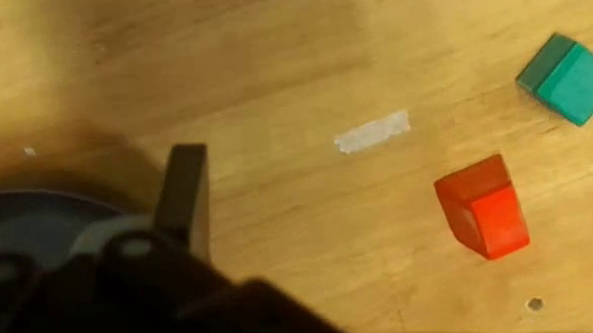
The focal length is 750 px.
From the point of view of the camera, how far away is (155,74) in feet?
1.19

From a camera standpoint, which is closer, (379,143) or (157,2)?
(157,2)

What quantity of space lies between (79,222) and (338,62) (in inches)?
6.05

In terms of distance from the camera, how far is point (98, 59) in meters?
0.36

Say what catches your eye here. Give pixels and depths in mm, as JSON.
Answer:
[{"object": "green block", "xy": [571, 79], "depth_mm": 383}, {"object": "white strip", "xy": [372, 132], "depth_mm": 388}, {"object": "orange block", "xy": [484, 208], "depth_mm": 387}]

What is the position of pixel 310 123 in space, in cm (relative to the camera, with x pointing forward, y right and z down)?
(38.1, 0.7, -2.2)

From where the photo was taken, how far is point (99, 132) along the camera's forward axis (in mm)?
372

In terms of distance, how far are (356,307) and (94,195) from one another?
157 mm

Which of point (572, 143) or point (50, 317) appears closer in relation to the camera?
point (50, 317)

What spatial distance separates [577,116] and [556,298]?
0.12 meters

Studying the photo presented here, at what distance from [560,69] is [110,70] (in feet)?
0.74

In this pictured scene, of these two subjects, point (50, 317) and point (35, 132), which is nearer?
point (50, 317)

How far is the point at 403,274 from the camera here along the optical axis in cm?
42.2

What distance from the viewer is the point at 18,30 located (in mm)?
348

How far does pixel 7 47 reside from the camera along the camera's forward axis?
35.0cm

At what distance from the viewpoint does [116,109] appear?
36.8 cm

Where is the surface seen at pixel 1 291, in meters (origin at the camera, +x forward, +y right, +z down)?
(0.101, -0.040, 0.017)

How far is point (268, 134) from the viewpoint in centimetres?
38.0
